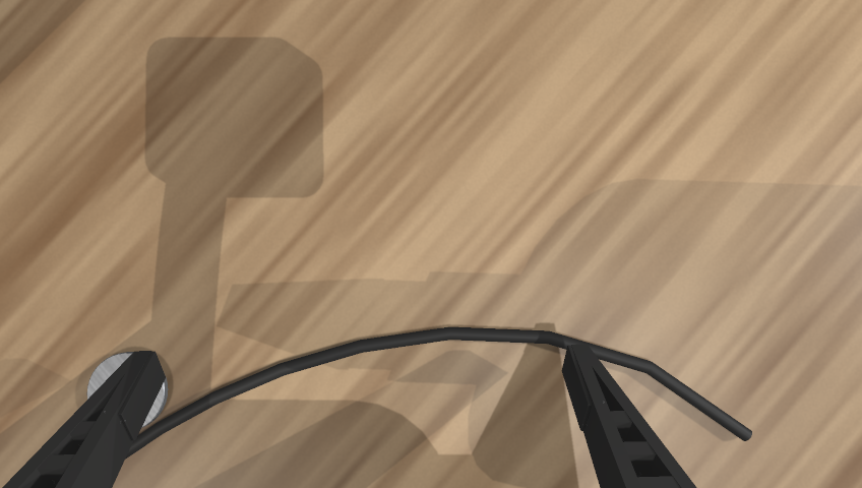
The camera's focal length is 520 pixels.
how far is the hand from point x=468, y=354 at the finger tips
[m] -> From the fingertips, the distance to point x=468, y=354 comes to 0.028m.
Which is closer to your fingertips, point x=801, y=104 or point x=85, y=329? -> When point x=801, y=104 and point x=85, y=329 are compared by distance to the fingertips, the closer is point x=85, y=329.
